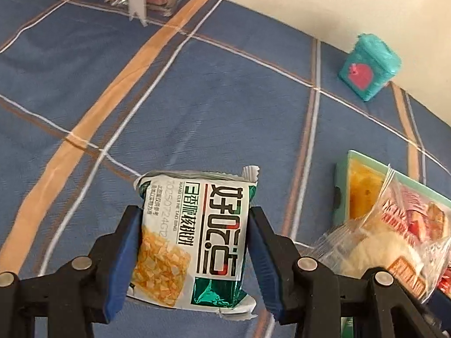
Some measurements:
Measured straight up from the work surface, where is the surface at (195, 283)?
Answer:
It's 11.6 cm up.
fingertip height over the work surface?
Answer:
The tips are 10.2 cm up.
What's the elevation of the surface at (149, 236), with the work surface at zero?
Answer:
It's 11.6 cm up.
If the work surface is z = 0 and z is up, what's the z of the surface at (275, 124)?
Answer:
It's 0.0 cm up.
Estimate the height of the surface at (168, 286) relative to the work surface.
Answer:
It's 11.4 cm up.
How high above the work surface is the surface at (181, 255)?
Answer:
Its height is 11.8 cm.
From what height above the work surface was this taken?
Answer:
The camera is at 22.8 cm.
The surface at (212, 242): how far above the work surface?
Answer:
Its height is 12.1 cm.
